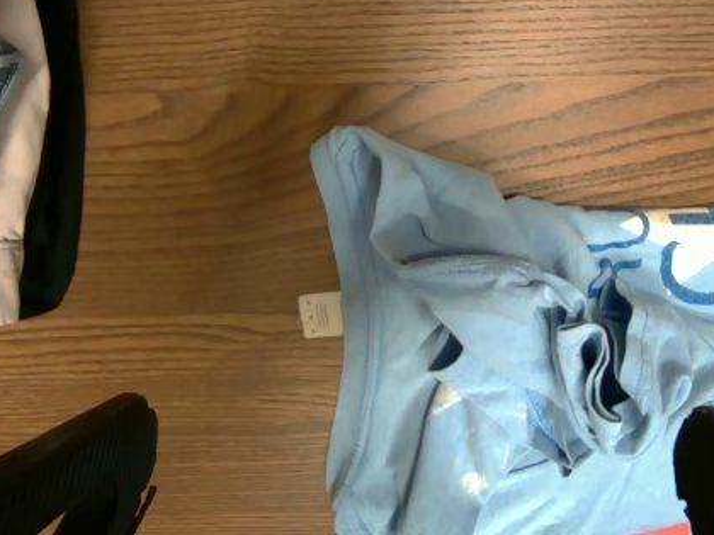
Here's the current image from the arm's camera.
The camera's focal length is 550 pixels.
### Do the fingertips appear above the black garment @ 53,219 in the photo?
No.

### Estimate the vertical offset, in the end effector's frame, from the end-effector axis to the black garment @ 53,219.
44 mm down.

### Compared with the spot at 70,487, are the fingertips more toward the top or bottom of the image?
Top.

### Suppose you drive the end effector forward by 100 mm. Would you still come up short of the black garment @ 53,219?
Yes.

